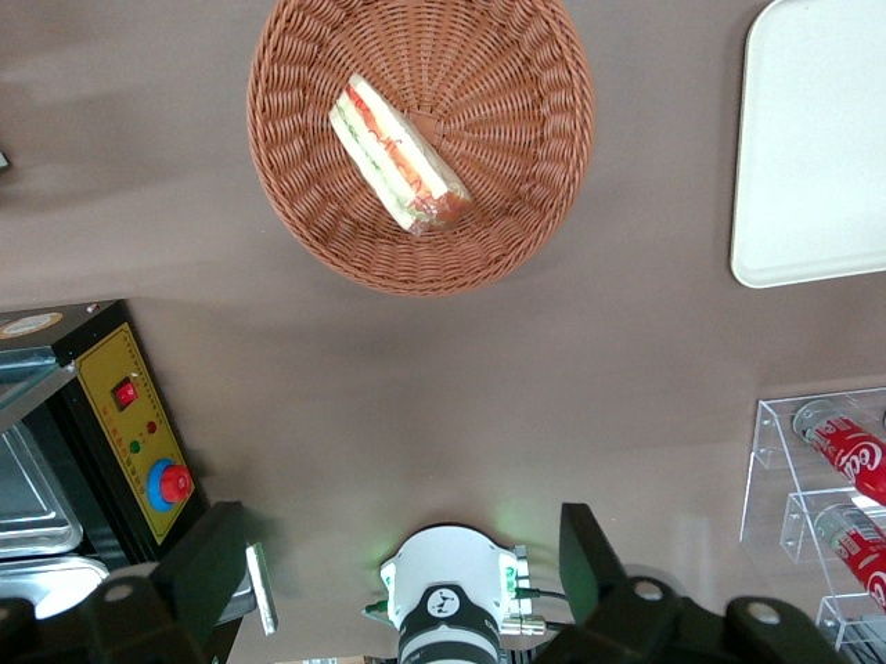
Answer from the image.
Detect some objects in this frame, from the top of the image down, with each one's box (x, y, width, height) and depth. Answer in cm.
- brown wicker basket: [248, 0, 346, 296], 47.8 cm
- white tray: [732, 0, 154, 288], 51.6 cm
- wrapped sandwich: [329, 75, 143, 160], 41.2 cm
- clear acrylic rack: [741, 387, 145, 271], 68.3 cm
- red soda bottle: [792, 400, 94, 105], 54.2 cm
- red soda bottle: [814, 504, 72, 106], 58.7 cm

